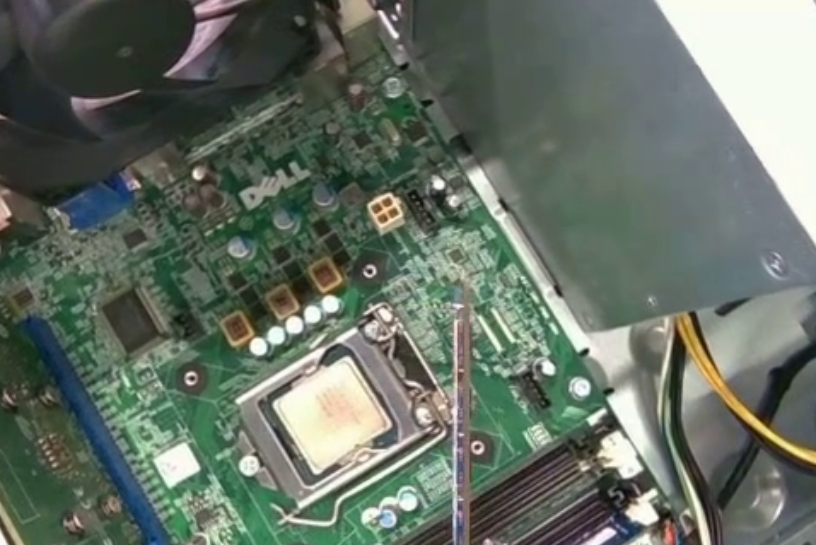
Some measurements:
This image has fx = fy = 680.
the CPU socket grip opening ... 4.6 centimetres
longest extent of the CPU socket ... 6.8 centimetres
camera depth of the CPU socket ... 23.8 centimetres
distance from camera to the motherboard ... 24.3 centimetres
